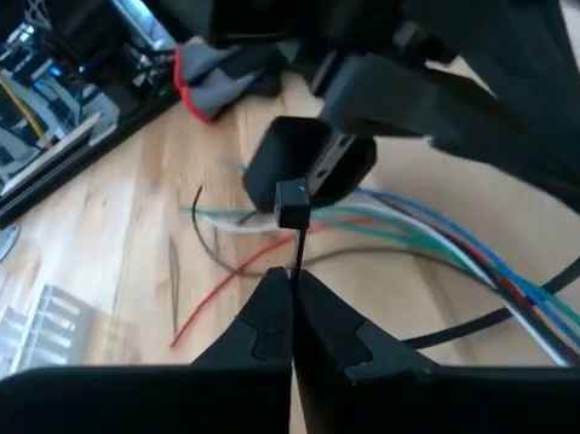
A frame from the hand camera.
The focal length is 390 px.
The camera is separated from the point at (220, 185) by 324mm.
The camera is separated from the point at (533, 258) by 171mm.
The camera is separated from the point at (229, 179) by 322mm.
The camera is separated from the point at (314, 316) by 78mm.
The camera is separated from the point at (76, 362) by 277mm.
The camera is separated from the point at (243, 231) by 274mm.
